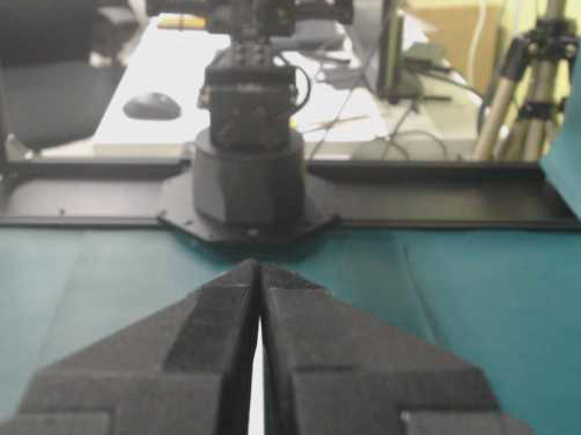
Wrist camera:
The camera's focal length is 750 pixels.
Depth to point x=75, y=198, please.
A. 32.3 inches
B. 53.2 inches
A
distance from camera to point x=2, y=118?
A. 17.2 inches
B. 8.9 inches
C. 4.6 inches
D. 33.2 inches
D
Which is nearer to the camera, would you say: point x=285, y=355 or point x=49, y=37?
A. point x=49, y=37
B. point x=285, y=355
B
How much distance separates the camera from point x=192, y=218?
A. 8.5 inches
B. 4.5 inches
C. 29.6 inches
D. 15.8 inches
C
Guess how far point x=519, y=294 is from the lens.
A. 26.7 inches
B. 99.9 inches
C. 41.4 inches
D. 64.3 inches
A
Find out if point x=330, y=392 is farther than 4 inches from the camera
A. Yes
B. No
B
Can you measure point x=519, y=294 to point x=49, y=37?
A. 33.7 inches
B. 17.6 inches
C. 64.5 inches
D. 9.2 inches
C
